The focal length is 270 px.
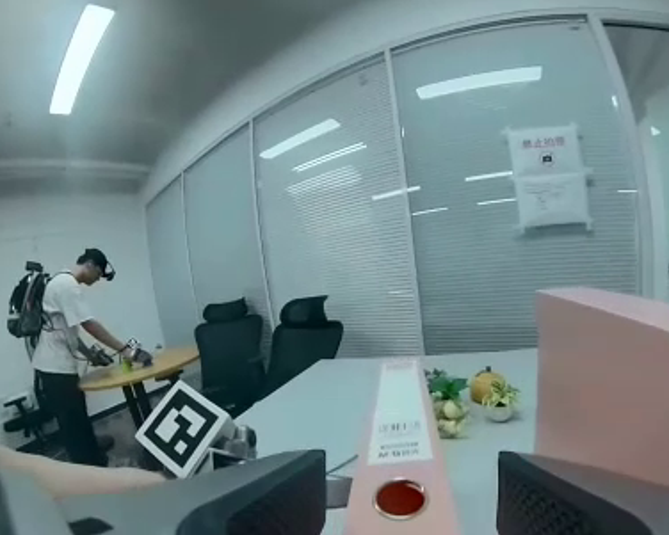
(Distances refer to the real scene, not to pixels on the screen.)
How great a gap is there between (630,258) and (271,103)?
2346mm

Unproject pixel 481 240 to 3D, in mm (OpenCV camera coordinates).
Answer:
(678, -148, 1151)

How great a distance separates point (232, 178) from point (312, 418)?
2030mm

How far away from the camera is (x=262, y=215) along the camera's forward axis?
77.92 inches

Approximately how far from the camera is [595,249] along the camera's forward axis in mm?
844

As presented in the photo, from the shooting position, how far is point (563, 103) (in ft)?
2.943

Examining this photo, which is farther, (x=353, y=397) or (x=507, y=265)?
(x=507, y=265)

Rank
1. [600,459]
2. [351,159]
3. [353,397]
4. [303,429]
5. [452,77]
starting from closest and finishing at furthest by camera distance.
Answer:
[600,459] → [303,429] → [353,397] → [452,77] → [351,159]

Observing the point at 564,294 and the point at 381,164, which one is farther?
the point at 381,164

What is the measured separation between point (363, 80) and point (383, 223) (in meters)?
0.881

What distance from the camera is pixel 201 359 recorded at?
1849mm

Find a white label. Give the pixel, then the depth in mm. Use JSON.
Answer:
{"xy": [395, 415], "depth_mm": 191}

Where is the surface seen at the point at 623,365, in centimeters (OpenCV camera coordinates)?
(15.8, 4.8, 8.7)

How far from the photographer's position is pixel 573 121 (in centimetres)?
87.6

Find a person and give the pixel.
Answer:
(59, 335)

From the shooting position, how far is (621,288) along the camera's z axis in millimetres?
765

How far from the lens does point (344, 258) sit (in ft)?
5.209

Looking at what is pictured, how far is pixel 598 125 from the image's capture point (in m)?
0.807

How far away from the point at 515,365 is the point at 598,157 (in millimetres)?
1025
